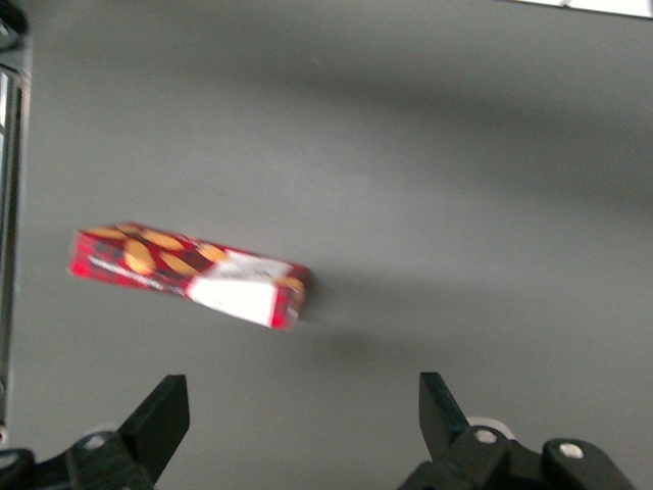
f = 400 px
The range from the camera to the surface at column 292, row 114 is 442 mm.
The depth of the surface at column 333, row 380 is 473 mm.
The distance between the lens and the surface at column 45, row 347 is 485 mm.
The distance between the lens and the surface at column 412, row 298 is 458 mm.
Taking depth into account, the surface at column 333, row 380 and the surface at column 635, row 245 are 376 mm apart.
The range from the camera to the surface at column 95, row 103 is 449 mm.
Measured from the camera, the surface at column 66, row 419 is 494 mm away.
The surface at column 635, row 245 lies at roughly 441 mm from the camera.
